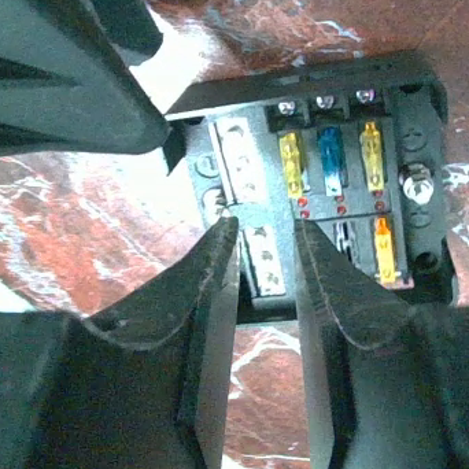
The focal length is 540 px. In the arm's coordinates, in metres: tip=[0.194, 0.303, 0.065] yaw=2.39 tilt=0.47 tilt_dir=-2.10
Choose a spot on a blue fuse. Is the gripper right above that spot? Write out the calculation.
Blue fuse: pixel (328, 137)
Spot straight below the gripper: (262, 180)
Error right in the picture: about 0.020 m
Error up in the picture: about 0.016 m
Picture right, in the arm's axes = (cos(yaw), sin(yaw)) = (cos(2.39), sin(2.39)) = (-0.731, 0.683)
Picture up, in the arm's axes = (-sin(yaw), cos(yaw)) = (-0.683, -0.731)
Move = error right * picture right + error up * picture up = 0.020 * (-0.731, 0.683) + 0.016 * (-0.683, -0.731) = (-0.026, 0.002) m
Goal = tip + move = (0.194, 0.303) + (-0.026, 0.002) = (0.168, 0.305) m
Distance to move = sqrt((-0.026)^2 + 0.002^2) = 0.026 m
Lined up (within 0.02 m)? 0.026 >= 0.02, so no
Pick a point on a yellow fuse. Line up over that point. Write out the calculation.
Yellow fuse: pixel (370, 137)
Spot straight below the gripper: (262, 180)
Error right in the picture: about 0.034 m
Error up in the picture: about 0.017 m
Picture right, in the arm's axes = (cos(yaw), sin(yaw)) = (cos(2.39), sin(2.39)) = (-0.731, 0.683)
Picture up, in the arm's axes = (-sin(yaw), cos(yaw)) = (-0.683, -0.731)
Move = error right * picture right + error up * picture up = 0.034 * (-0.731, 0.683) + 0.017 * (-0.683, -0.731) = (-0.036, 0.011) m
Goal = tip + move = (0.194, 0.303) + (-0.036, 0.011) = (0.158, 0.314) m
Distance to move = sqrt((-0.036)^2 + 0.011^2) = 0.038 m
Lined up to begin with (within 0.02 m)? 0.038 >= 0.02, so no
